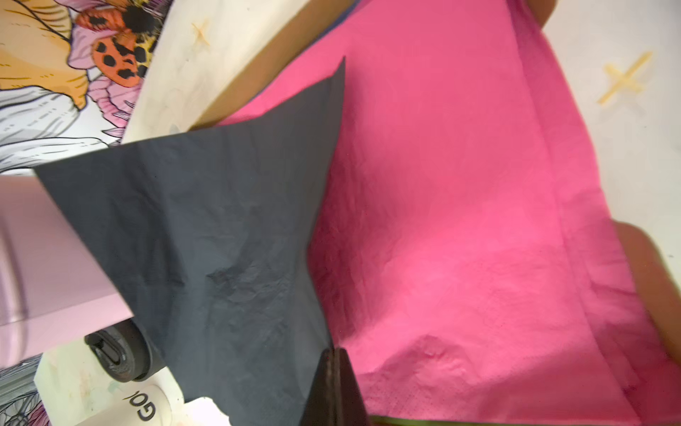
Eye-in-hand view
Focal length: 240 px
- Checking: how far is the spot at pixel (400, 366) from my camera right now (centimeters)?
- 13.1 centimeters
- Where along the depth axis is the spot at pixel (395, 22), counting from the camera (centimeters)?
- 11.3 centimeters
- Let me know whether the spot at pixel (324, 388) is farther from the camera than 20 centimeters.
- No
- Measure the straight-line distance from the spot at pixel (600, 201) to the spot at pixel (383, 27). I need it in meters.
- 0.116 meters
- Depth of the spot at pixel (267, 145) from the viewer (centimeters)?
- 15.2 centimeters
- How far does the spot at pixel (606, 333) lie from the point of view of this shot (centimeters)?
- 9.4 centimeters
